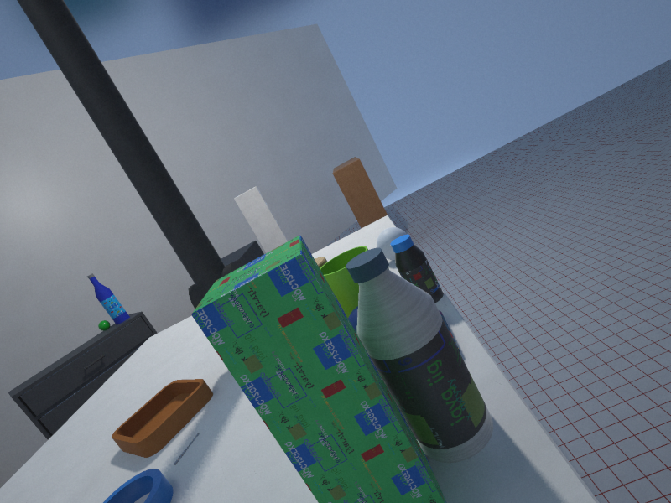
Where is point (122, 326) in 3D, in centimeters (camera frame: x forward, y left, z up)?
(202.1, 111.2, -39.1)

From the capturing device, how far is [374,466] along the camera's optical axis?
9.59 inches

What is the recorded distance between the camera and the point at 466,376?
0.301 metres

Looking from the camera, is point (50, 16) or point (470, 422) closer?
point (470, 422)

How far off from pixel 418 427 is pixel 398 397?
3.0 centimetres

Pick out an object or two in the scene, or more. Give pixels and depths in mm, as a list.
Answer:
- bottle (418, 361): 279 mm
- box (314, 381): 227 mm
- tray (158, 413): 679 mm

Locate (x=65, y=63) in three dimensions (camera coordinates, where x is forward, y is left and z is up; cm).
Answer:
(61.4, 42.7, 29.8)

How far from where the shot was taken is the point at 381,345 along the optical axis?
0.281 m

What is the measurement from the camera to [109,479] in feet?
1.831

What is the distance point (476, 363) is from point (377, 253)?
193 mm

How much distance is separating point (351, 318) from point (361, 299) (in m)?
0.202

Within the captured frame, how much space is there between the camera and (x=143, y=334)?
207.2cm

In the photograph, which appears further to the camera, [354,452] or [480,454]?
[480,454]

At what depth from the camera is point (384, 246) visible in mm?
765

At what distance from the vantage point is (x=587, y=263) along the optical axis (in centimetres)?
169.1

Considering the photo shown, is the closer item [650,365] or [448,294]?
[650,365]

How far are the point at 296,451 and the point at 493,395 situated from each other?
0.650 ft

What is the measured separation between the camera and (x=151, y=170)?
64.9 centimetres
